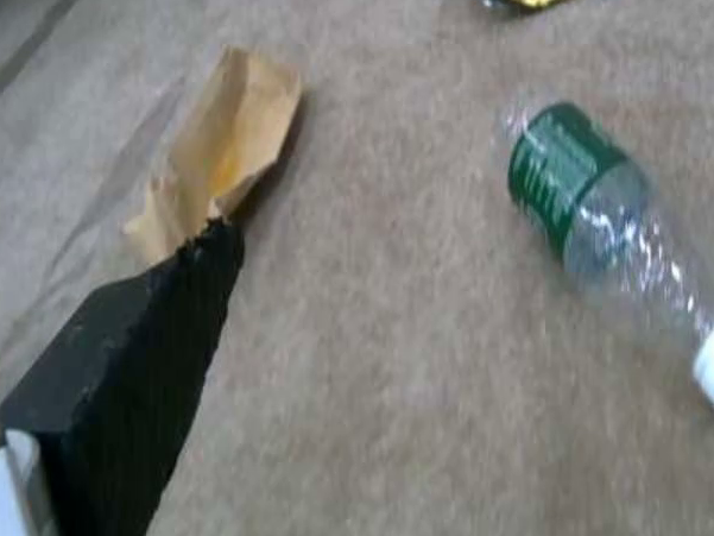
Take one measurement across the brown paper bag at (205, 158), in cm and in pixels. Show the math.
True size: about 6.2 cm
Endpoints: (175, 141), (252, 186)
Apparent size = sqrt((252 - 175)^2 + (186 - 141)^2) = 89 px
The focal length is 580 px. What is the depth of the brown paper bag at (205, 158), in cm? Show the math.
Distance = focal length * true size / apparent size = 580 * 6.2 / 89 = 40.4 cm
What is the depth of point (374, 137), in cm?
46.0
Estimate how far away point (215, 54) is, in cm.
61.5
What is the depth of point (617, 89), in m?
0.41
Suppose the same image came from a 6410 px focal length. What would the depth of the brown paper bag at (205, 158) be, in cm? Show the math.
Distance = focal length * true size / apparent size = 6410 * 6.2 / 89 = 446.5 cm
